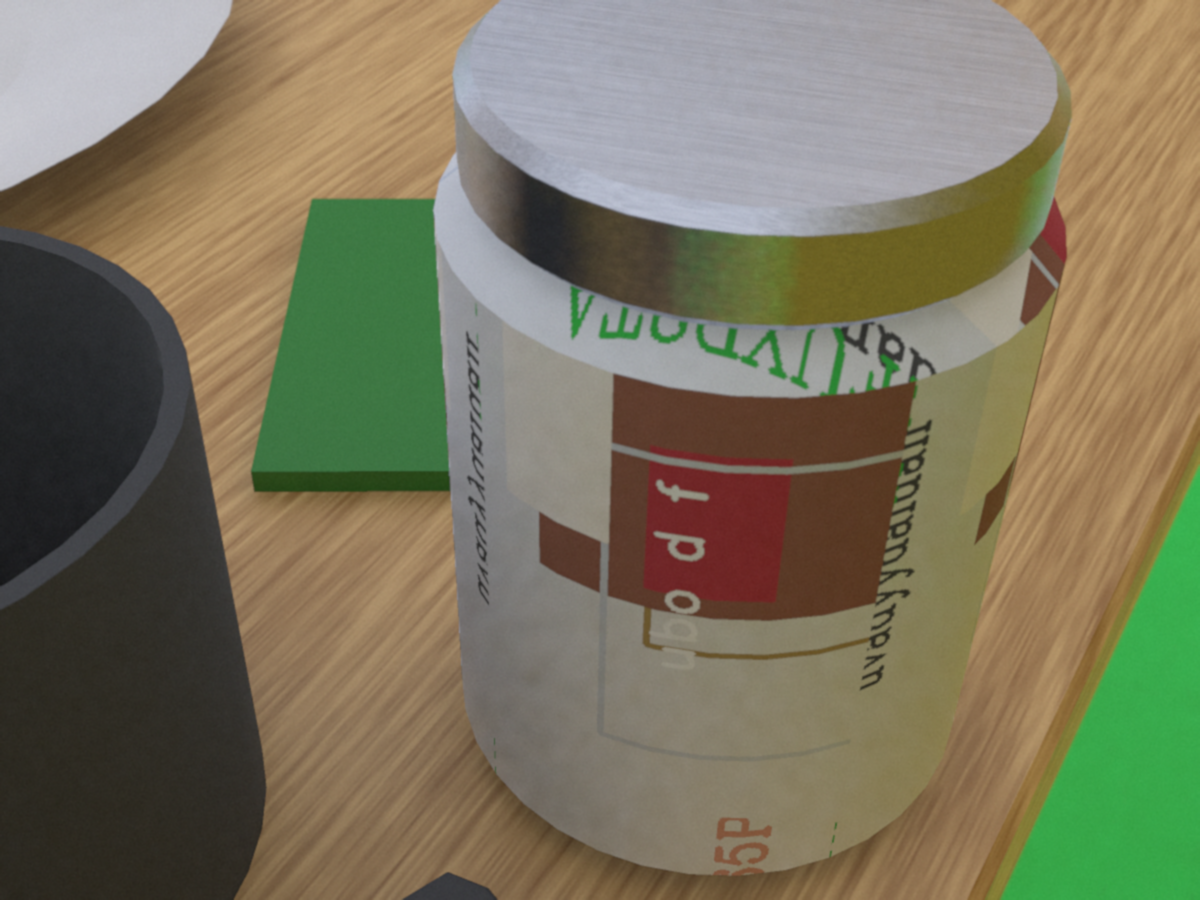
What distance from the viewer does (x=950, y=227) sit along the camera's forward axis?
0.162m

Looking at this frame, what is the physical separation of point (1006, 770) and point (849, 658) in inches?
2.45

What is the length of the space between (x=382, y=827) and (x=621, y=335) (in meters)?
0.100

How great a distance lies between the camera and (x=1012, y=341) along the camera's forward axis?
176 millimetres

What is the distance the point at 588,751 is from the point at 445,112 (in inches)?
9.12

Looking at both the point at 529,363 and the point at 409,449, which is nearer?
the point at 529,363

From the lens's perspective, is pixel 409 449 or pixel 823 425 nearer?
pixel 823 425

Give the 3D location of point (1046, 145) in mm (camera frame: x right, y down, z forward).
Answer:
(48, -33, 170)

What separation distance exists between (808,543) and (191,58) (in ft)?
0.835

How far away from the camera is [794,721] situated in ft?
0.660

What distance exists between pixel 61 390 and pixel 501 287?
0.279 feet

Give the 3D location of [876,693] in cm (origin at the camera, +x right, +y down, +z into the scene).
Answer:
(3.6, 3.1, 20.3)

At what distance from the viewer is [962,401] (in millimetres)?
175

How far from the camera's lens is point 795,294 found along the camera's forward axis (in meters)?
0.162

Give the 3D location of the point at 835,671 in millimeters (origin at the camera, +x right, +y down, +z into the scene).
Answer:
(29, 28, 197)

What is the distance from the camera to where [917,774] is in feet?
0.744

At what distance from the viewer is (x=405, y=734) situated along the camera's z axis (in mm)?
247

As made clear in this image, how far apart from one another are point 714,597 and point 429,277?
16.7 cm

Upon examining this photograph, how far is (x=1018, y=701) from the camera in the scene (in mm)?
255

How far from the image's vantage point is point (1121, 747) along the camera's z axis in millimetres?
1109

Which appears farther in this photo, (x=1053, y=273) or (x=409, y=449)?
(x=409, y=449)
